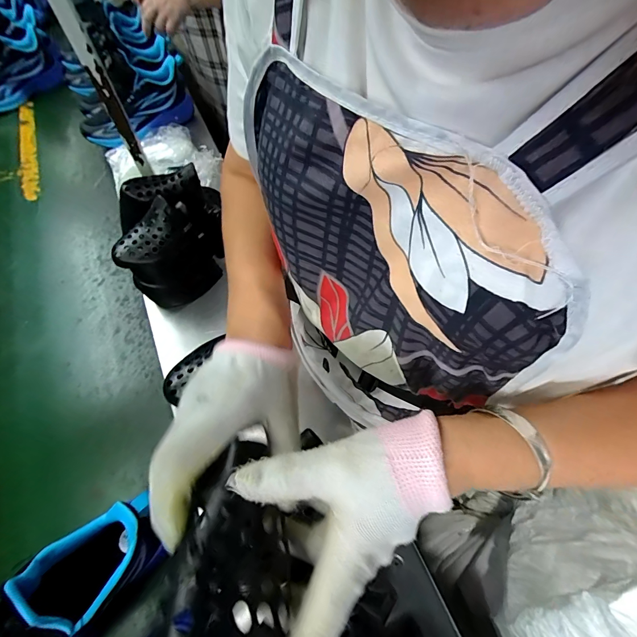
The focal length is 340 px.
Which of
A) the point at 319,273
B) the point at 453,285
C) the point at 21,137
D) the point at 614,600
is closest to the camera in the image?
the point at 453,285

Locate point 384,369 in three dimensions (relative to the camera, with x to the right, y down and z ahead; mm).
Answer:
(54, 42, 276)

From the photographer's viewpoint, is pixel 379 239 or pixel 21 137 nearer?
pixel 379 239

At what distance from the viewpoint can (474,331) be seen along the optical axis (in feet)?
0.527

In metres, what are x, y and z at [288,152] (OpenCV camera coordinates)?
(-0.018, -0.097, 0.200)

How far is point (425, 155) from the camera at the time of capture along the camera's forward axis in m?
0.151

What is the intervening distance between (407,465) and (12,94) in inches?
61.80

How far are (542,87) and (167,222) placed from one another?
0.502m

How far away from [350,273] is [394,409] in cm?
16.9

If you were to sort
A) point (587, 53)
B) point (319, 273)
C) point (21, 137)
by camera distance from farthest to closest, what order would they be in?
point (21, 137) > point (319, 273) > point (587, 53)

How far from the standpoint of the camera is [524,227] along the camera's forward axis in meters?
0.132

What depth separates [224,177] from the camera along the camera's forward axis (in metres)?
0.360

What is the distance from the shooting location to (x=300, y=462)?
18.5 centimetres

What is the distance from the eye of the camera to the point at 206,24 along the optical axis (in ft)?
2.855

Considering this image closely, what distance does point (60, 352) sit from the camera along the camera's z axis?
1.981 ft

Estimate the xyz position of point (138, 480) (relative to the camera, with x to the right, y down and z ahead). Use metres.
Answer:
(-0.256, 0.230, 0.486)

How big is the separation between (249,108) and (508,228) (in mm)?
183

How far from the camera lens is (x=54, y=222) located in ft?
2.505

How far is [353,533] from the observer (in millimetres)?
172

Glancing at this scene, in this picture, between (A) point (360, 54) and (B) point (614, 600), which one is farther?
(B) point (614, 600)

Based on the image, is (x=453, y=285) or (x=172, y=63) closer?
(x=453, y=285)

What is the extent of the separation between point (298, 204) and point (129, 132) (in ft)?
1.657

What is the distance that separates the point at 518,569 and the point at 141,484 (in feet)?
1.790
